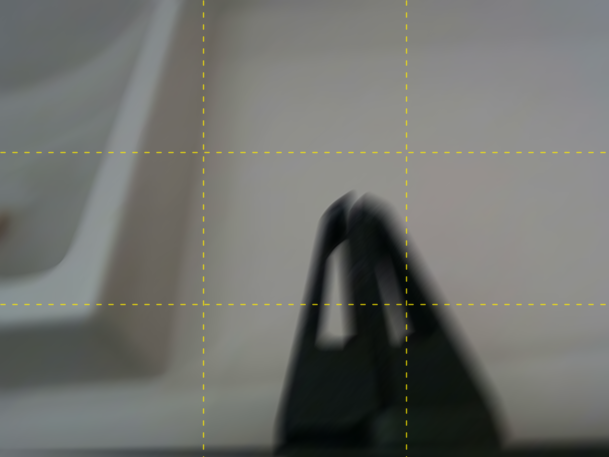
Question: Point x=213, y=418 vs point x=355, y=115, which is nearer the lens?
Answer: point x=213, y=418

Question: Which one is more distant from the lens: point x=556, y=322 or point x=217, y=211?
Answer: point x=217, y=211

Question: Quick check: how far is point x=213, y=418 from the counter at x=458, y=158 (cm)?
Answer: ~20.6 centimetres

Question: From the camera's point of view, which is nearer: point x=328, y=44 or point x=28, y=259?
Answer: point x=28, y=259

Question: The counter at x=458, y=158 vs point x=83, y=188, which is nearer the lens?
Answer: the counter at x=458, y=158

